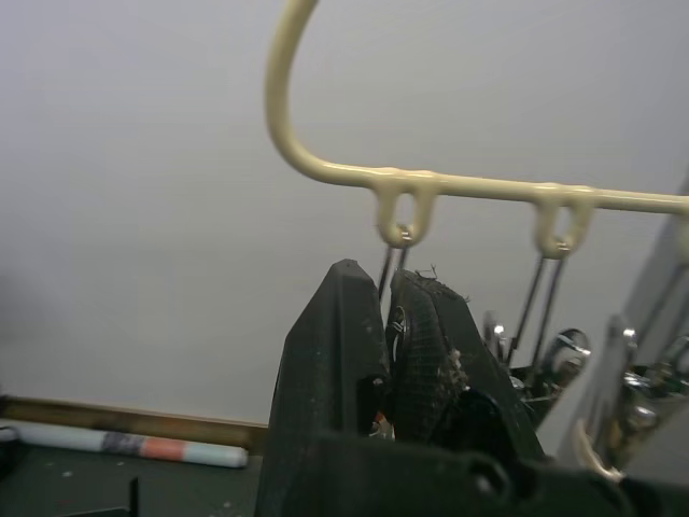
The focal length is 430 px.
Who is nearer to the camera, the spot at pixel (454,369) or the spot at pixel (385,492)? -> The spot at pixel (385,492) is closer.
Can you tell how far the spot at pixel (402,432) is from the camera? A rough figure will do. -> It's roughly 71 millimeters from the lens.
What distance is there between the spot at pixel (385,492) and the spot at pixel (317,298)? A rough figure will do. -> It's about 42 millimeters.
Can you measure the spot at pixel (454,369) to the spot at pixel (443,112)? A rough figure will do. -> Best guess: 502 millimeters.
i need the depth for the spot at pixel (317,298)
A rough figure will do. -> Around 83 millimeters.
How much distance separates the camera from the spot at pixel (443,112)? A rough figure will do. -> Somewhere near 518 millimeters.
